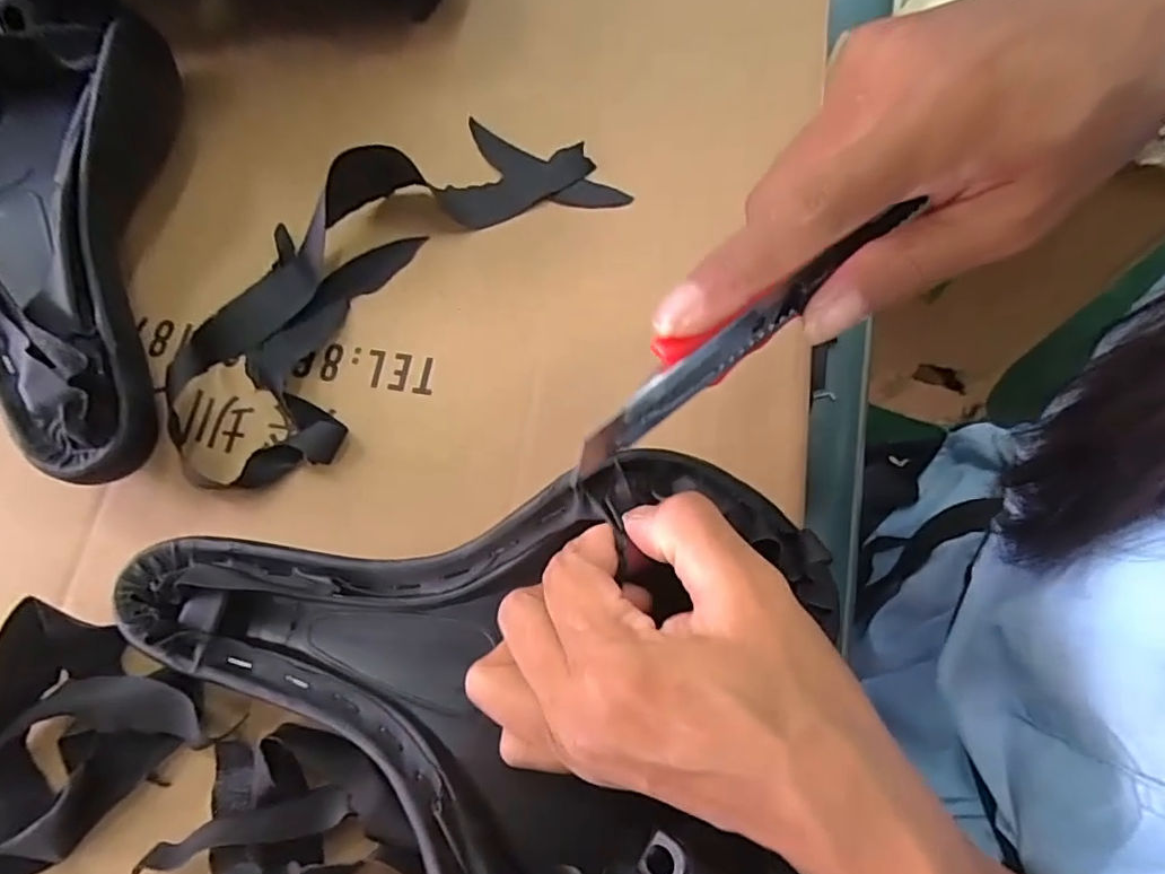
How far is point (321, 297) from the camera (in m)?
0.270
